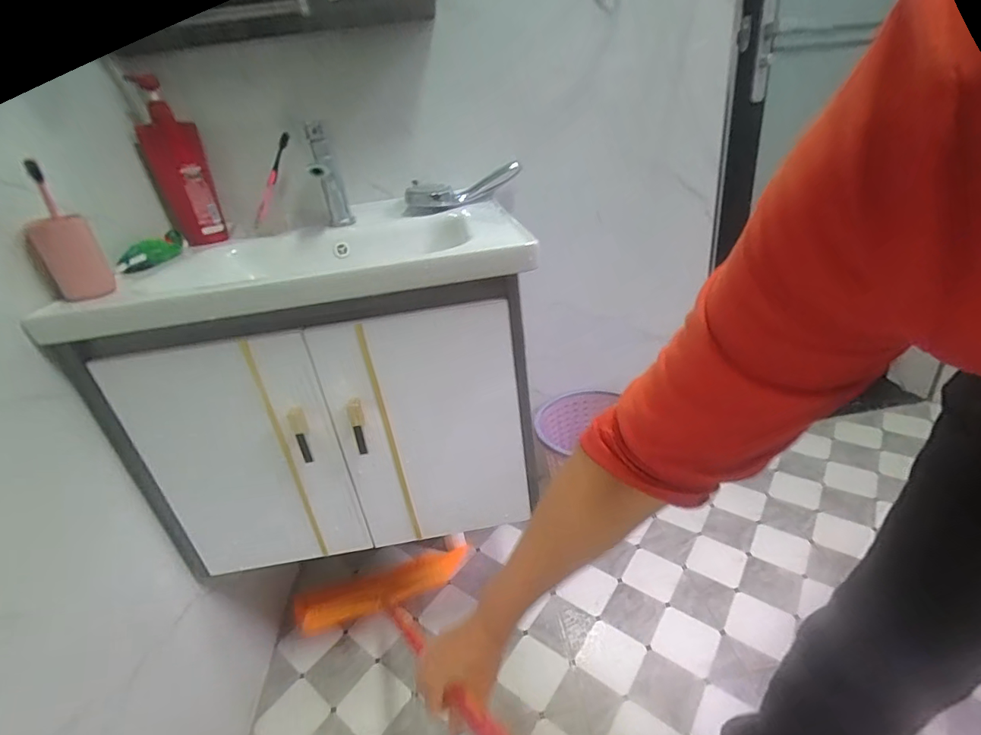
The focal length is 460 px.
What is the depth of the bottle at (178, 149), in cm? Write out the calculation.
Edge pixels: (146, 74), (204, 246)
Real span ≈ 32.4 cm
Span in the image = sqrt((204 - 146)^2 + (246 - 74)^2) = 182 px
Distance from the camera = focal length * real span / span in the image = 460 * 32.4 / 182 = 81.9 cm
